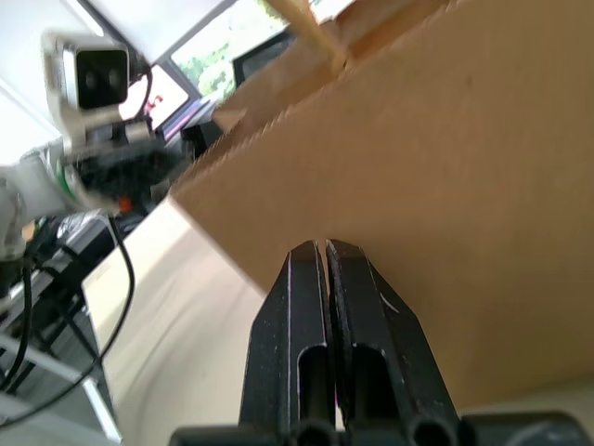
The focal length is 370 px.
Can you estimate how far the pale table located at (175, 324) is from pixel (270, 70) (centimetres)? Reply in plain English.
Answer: Going straight from pixel (270, 70) to the pale table located at (175, 324) covers 24.1 cm.
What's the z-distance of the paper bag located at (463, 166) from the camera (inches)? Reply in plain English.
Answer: The paper bag located at (463, 166) has a depth from the camera of 3.2 in.
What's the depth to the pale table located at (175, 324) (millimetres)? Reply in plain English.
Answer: The distance between the lens and the pale table located at (175, 324) is 330 mm.
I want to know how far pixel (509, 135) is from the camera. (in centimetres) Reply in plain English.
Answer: The range from the camera to pixel (509, 135) is 7.5 cm.
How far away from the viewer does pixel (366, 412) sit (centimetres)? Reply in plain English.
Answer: The camera is separated from pixel (366, 412) by 6.4 cm.
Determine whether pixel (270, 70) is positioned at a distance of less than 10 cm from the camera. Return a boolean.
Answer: false
